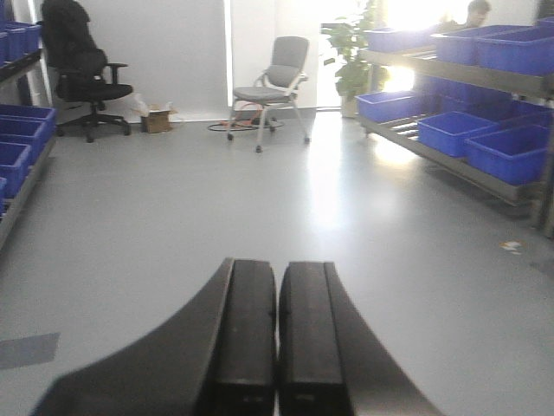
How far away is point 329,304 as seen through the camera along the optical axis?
98mm

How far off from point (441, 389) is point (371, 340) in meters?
1.39

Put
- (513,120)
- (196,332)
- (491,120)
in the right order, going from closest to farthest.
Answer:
(196,332) → (513,120) → (491,120)

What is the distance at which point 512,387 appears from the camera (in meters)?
1.27

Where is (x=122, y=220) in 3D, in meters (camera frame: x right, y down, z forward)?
(-0.746, 0.164, 2.272)

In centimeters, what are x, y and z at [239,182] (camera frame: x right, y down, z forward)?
(-16.1, -4.6, 279.4)

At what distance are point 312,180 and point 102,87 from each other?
6.763 feet

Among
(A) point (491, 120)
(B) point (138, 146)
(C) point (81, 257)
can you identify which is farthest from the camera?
(B) point (138, 146)

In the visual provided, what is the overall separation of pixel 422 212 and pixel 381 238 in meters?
0.43

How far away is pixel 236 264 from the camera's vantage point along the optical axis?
0.13 m

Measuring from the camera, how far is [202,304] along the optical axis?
96mm

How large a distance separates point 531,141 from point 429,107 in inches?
43.25

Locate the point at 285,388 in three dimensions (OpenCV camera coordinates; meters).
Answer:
(0.004, 0.036, 0.077)

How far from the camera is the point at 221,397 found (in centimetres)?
7.8

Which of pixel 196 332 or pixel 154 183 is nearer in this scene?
pixel 196 332

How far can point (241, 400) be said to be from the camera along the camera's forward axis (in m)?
0.08

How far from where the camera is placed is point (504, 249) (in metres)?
2.00

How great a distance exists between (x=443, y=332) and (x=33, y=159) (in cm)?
218.6

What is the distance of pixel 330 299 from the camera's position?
100mm

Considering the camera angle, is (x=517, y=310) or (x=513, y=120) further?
(x=513, y=120)

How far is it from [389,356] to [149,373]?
4.5 cm

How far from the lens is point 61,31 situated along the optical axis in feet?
11.64

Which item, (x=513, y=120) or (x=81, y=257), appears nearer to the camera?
(x=81, y=257)
